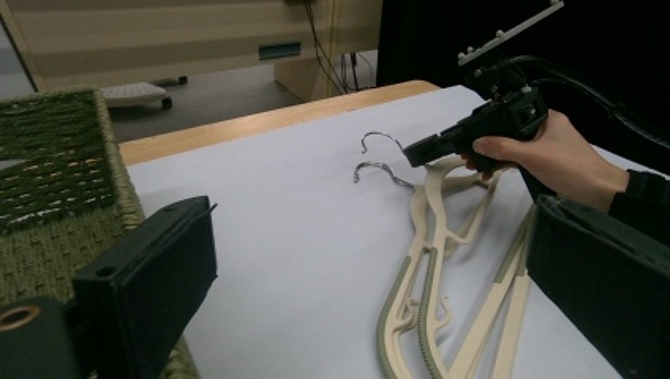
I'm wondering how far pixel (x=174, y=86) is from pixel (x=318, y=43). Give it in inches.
37.3 in

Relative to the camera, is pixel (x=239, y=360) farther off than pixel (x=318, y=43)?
No

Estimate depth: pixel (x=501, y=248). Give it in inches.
13.5 in

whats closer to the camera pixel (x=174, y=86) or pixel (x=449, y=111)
Pixel (x=449, y=111)

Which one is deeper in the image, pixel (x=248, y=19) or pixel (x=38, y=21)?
Pixel (x=248, y=19)

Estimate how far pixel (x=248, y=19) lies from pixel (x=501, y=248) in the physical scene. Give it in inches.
54.4 in

